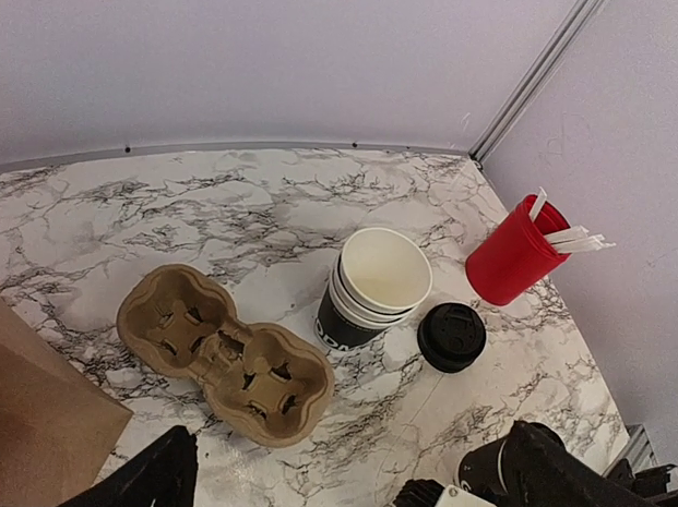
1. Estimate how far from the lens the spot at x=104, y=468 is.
260 millimetres.
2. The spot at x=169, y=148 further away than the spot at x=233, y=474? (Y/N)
Y.
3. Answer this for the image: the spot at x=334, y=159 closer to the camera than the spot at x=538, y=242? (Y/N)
N.
